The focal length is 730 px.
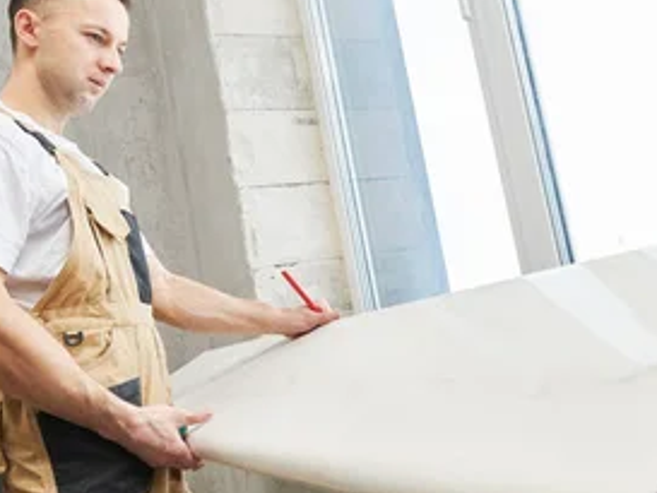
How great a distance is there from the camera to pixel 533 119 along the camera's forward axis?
141 centimetres

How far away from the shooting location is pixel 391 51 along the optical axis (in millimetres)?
2011

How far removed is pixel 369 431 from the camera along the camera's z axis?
671 mm

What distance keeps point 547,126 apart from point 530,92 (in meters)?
0.07

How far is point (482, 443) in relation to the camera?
516mm

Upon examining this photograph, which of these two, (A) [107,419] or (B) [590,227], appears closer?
(A) [107,419]

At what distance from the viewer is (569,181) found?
137cm

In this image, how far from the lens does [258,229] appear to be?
2138 millimetres

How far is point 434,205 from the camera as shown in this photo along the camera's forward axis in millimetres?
1888

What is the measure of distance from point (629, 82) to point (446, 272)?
77cm

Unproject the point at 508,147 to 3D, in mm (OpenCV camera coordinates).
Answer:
(368, -199, 1450)

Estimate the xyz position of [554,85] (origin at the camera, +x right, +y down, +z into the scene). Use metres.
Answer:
(0.44, -0.31, 1.38)

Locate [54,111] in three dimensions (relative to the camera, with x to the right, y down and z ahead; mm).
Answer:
(-521, -259, 1465)

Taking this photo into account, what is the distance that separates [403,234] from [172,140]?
3.62 ft

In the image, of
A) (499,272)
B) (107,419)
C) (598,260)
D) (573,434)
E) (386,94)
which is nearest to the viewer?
(573,434)

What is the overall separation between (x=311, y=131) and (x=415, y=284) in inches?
24.8

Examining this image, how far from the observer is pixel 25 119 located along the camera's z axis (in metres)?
1.35

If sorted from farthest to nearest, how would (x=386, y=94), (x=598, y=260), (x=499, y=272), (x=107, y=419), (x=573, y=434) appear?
(x=386, y=94) → (x=499, y=272) → (x=107, y=419) → (x=598, y=260) → (x=573, y=434)

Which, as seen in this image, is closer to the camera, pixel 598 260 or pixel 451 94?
pixel 598 260

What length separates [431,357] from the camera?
2.46 ft

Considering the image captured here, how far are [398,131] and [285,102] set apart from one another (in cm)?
43

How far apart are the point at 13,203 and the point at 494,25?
94 cm

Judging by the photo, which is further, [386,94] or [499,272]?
[386,94]
